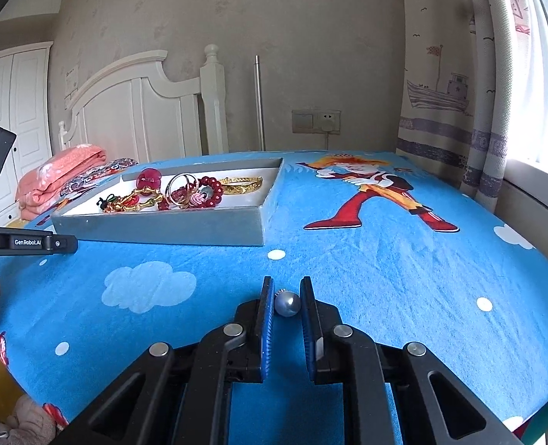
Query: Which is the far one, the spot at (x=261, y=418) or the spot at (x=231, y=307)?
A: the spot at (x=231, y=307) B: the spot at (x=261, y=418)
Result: A
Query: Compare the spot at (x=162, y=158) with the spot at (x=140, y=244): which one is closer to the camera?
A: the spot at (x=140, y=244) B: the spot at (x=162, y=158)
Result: A
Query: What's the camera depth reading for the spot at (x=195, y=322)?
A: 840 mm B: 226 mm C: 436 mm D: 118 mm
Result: D
